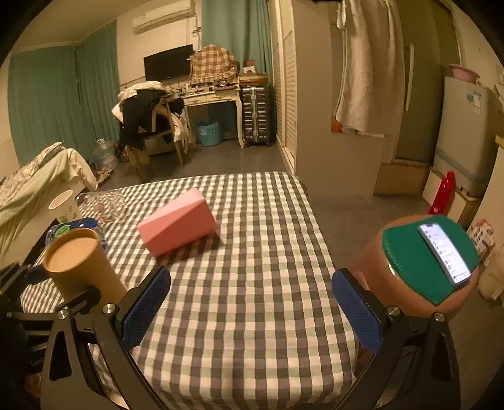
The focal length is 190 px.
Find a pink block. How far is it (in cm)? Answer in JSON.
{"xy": [186, 218], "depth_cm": 22.9}
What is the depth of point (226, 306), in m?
0.179
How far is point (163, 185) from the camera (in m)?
0.405
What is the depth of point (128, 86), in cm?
200.7
